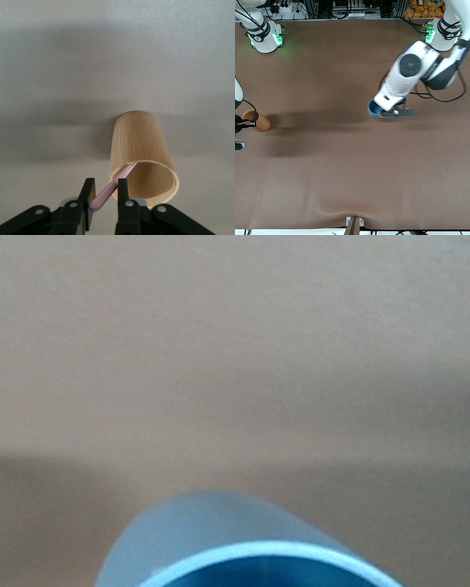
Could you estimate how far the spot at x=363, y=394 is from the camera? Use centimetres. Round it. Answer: Roughly 33 centimetres.
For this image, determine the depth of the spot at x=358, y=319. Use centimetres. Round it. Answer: Roughly 33 centimetres.
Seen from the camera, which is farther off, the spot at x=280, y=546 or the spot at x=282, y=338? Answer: The spot at x=282, y=338.
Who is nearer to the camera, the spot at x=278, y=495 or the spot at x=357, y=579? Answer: The spot at x=357, y=579.
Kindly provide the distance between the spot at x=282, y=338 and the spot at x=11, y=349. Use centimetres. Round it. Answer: Roughly 12 centimetres.
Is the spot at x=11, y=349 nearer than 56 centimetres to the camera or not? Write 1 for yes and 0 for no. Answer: 1
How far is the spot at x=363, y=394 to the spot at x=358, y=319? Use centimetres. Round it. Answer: Roughly 3 centimetres.
